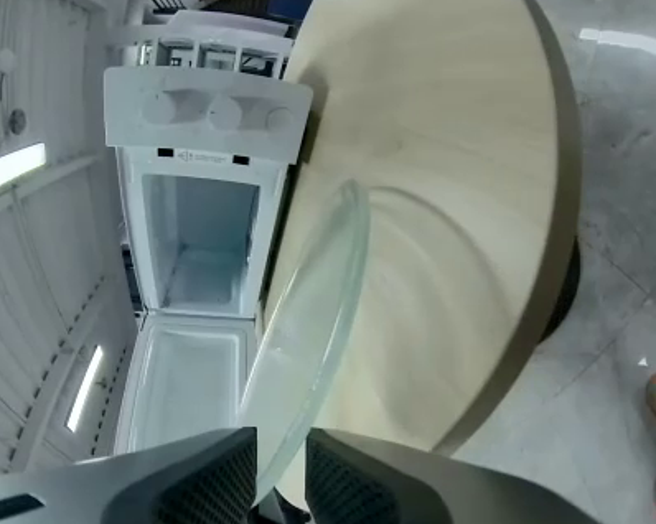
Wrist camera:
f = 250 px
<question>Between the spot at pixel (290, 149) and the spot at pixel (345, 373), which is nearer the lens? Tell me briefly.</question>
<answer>Looks like the spot at pixel (345, 373).</answer>
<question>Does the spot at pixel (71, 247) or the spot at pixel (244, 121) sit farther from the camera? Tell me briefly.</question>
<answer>The spot at pixel (71, 247), by depth.</answer>
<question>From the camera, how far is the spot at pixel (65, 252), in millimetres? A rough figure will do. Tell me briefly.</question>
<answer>Maybe 1943 mm.</answer>
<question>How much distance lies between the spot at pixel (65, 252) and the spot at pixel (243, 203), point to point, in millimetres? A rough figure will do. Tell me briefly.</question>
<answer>Roughly 3122 mm.</answer>
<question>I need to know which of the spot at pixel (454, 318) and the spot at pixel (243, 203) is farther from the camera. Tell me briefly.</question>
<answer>The spot at pixel (243, 203) lies farther out.</answer>
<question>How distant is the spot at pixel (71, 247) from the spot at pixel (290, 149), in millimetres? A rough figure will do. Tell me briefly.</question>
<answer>My estimate is 3516 mm.</answer>
